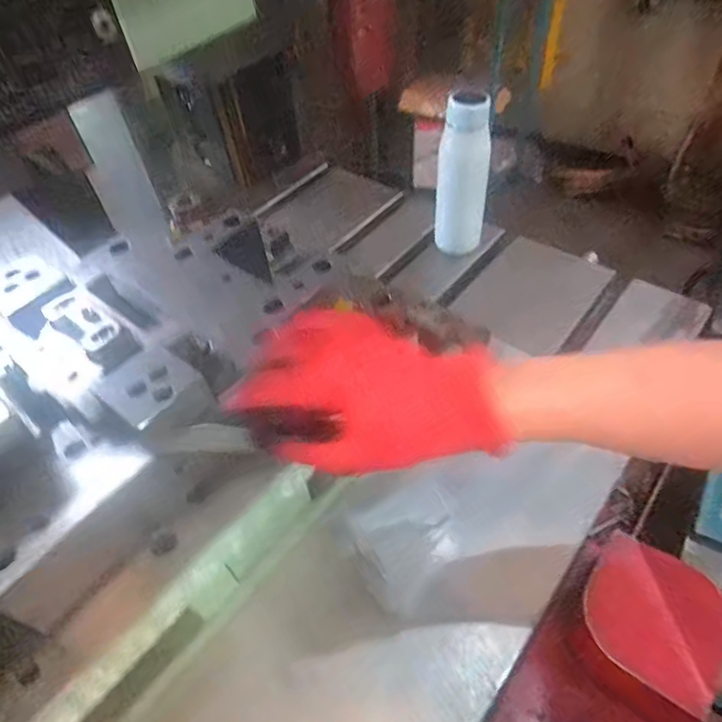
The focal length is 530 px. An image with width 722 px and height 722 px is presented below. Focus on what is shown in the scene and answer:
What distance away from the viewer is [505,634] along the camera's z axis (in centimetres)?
47.3

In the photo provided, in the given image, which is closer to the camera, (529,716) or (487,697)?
(487,697)

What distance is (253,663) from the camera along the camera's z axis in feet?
1.56

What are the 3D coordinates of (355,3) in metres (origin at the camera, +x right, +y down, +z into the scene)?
(-0.003, -0.201, 0.301)

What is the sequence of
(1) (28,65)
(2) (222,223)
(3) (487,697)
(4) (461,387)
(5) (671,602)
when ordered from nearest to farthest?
1. (1) (28,65)
2. (4) (461,387)
3. (3) (487,697)
4. (5) (671,602)
5. (2) (222,223)

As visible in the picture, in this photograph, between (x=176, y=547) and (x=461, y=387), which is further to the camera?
(x=176, y=547)

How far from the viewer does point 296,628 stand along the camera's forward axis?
0.49 m

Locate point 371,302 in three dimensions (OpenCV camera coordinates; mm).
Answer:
(10, -55, 501)

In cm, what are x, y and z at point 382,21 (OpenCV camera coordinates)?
(1.3, -19.6, 30.8)

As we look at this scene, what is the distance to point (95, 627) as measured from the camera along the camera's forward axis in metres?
0.39

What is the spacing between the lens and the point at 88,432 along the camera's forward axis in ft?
1.33

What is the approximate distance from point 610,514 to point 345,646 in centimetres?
50.7

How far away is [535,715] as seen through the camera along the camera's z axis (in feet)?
1.65

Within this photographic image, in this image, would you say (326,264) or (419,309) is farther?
(419,309)

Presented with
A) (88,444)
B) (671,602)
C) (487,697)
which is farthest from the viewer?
(671,602)

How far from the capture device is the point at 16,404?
0.42m

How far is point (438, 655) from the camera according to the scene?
1.530 ft

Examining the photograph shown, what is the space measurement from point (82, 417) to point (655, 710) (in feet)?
1.89

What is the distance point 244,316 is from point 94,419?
15.1 cm

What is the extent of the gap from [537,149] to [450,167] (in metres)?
2.00

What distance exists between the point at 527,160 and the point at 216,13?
2.58 meters

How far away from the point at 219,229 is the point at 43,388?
26.2cm

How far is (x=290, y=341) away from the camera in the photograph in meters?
0.26
